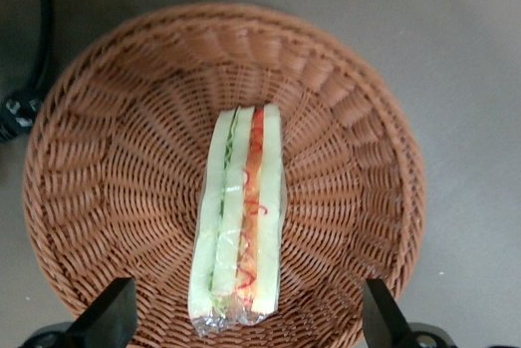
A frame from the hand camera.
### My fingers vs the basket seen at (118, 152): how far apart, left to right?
Left by 120 mm

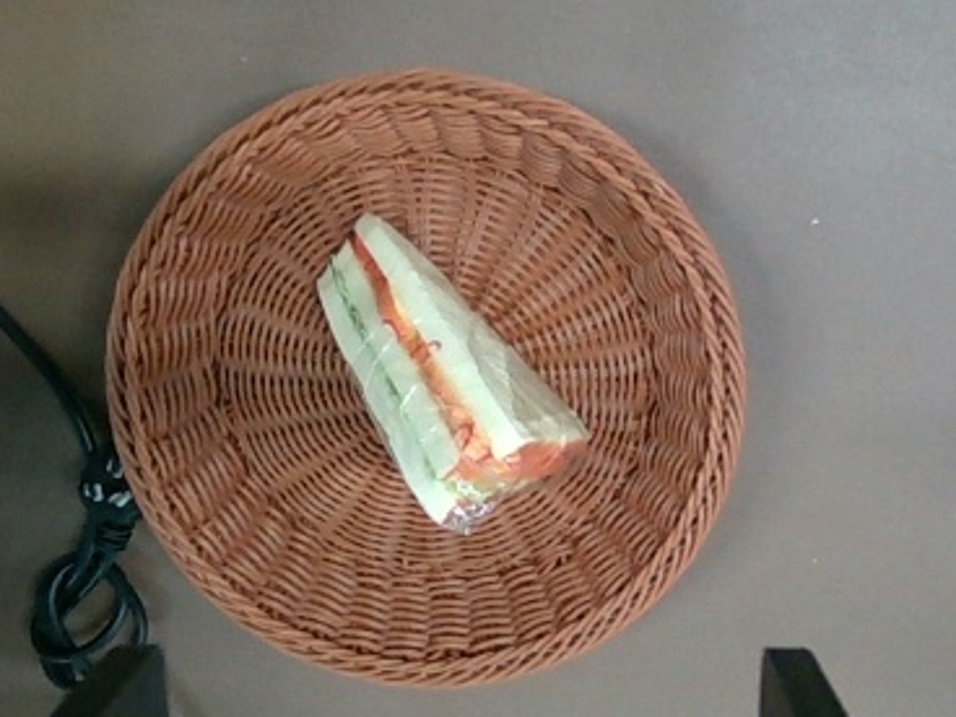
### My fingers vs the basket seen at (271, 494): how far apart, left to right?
Left by 128 mm

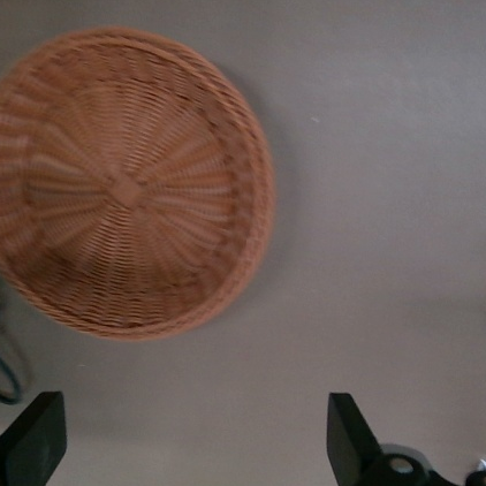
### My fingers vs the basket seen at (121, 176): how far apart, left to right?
Left by 100 mm

